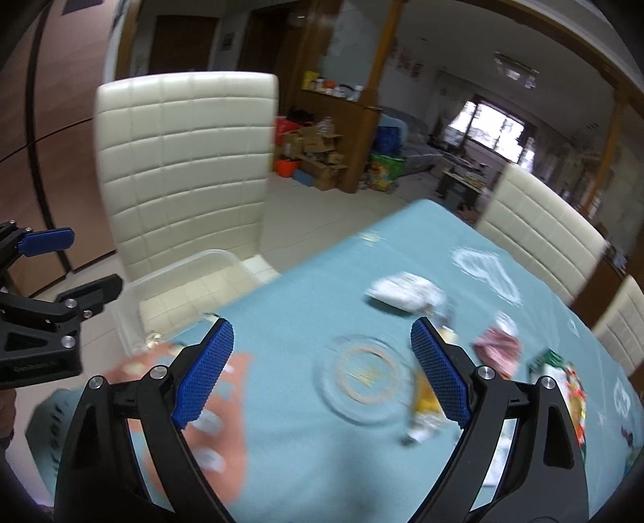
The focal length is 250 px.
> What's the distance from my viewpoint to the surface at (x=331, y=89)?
Approximately 201.2 centimetres.
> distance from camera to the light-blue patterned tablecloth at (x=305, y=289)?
The camera is 25.3 centimetres from the light-blue patterned tablecloth at (x=305, y=289).
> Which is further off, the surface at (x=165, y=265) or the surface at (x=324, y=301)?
Looks like the surface at (x=165, y=265).
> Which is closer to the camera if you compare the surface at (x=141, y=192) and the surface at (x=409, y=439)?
Pretty sure it's the surface at (x=409, y=439).
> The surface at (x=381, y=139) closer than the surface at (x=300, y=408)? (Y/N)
N.
